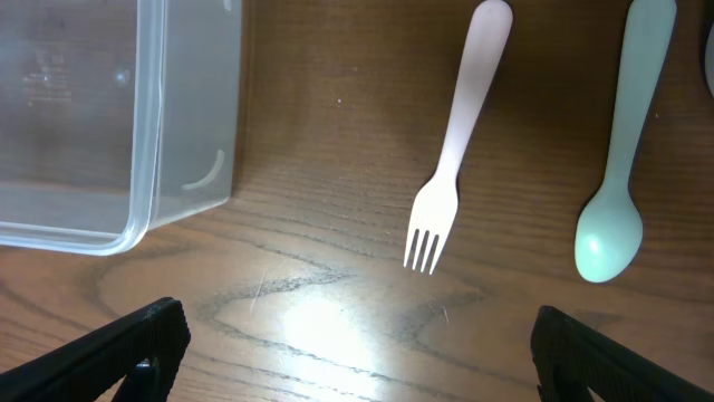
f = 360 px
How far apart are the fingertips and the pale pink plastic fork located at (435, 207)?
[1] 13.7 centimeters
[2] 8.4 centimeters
1

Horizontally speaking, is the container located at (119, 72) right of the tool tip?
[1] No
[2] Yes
1

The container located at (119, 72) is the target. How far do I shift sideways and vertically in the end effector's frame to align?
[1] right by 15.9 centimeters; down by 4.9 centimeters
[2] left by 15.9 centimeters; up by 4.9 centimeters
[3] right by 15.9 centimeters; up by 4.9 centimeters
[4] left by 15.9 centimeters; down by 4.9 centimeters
2

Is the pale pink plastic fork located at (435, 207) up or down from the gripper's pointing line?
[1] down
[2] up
1

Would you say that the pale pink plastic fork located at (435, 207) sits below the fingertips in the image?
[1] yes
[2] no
2

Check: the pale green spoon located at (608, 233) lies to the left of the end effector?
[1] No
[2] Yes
1

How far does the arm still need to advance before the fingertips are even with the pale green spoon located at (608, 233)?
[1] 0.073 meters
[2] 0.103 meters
2

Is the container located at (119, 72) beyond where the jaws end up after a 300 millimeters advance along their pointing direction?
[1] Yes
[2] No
2

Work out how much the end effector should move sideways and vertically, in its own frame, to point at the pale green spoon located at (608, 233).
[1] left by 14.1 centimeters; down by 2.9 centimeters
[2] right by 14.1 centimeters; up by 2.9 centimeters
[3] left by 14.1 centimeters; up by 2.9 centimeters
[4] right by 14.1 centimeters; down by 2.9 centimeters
4

